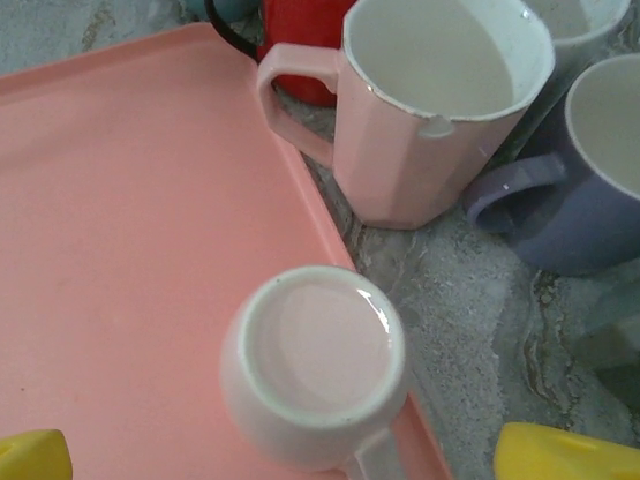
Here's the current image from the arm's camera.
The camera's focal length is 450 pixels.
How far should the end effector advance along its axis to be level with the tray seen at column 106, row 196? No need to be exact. 20cm
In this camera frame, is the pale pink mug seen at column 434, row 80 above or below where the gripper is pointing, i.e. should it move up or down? Up
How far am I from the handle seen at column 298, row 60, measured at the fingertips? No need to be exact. 16cm
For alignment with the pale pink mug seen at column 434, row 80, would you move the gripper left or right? Right
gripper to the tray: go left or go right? Left
